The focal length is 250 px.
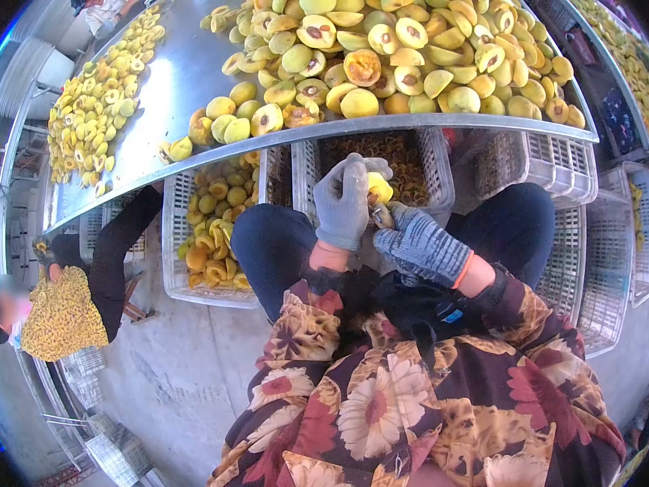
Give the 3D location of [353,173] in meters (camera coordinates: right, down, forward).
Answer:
(0.031, -0.076, 0.260)

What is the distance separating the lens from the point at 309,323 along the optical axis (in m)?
0.310

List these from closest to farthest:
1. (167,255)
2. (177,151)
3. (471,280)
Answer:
(471,280), (177,151), (167,255)

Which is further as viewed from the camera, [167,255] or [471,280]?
[167,255]

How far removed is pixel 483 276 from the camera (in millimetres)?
232

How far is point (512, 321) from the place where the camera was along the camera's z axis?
0.227m

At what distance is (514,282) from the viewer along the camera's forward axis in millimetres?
233

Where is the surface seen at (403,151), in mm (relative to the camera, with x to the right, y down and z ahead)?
(251, -294, 733)

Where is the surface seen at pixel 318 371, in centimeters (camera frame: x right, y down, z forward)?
(-0.8, 16.6, 29.5)

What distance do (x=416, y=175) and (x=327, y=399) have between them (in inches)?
26.13

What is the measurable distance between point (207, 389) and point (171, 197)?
89.2cm

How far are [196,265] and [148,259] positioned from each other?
594mm

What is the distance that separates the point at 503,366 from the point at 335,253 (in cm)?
24.3

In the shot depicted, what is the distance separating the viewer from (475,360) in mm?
196

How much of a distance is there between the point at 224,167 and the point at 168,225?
26.5 centimetres

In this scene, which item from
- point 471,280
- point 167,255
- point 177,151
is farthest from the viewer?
point 167,255

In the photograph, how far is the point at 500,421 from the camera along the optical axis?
125 mm

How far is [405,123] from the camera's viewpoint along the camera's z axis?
336 millimetres

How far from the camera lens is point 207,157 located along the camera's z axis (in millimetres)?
411

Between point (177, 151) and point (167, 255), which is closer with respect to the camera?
point (177, 151)

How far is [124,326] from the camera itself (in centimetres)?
106.5

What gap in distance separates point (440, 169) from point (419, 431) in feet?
1.713
